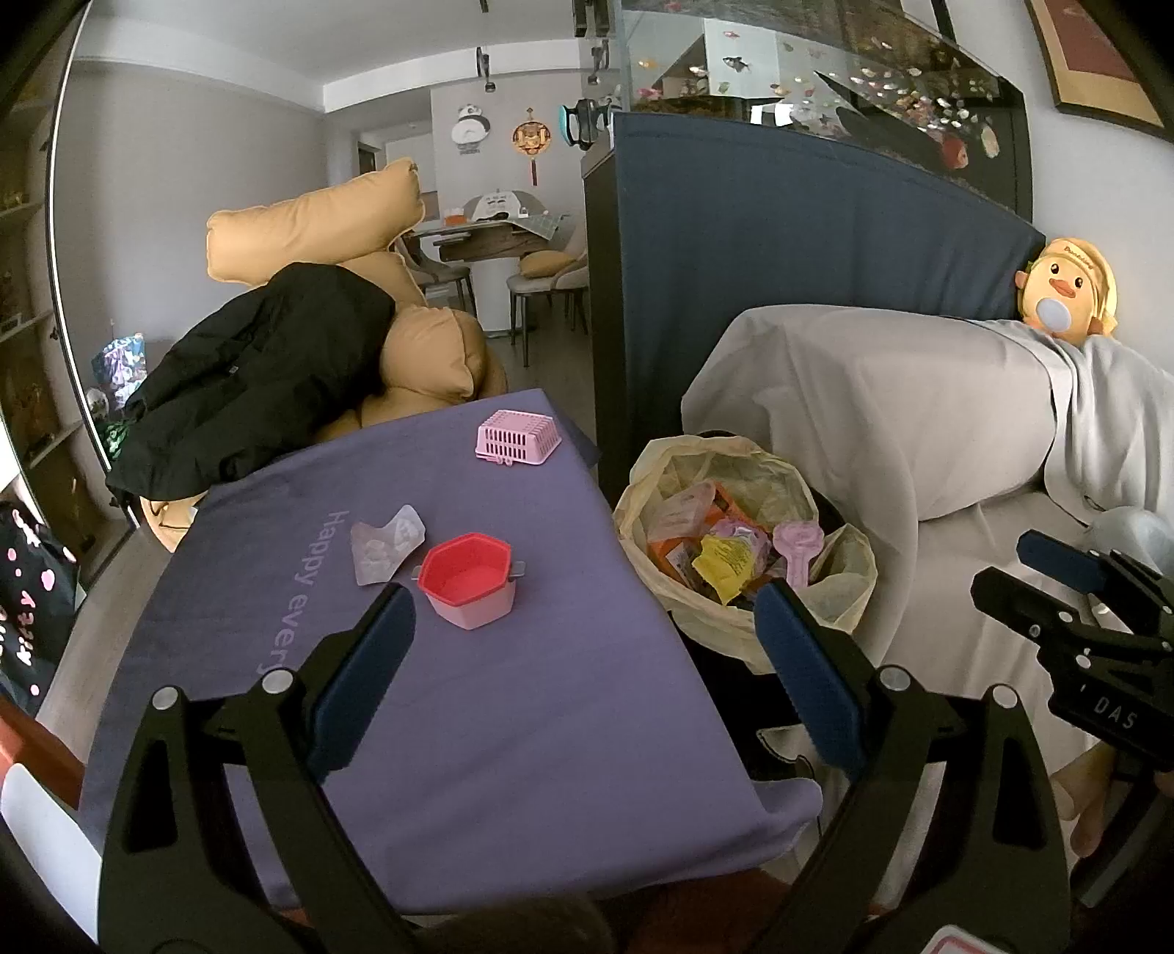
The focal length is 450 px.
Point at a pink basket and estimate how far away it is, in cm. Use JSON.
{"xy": [511, 435], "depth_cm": 46.5}
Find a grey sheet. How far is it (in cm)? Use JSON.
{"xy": [548, 750], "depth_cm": 21.5}
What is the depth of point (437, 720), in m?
0.23
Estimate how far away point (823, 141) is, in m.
0.44
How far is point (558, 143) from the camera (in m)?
3.58
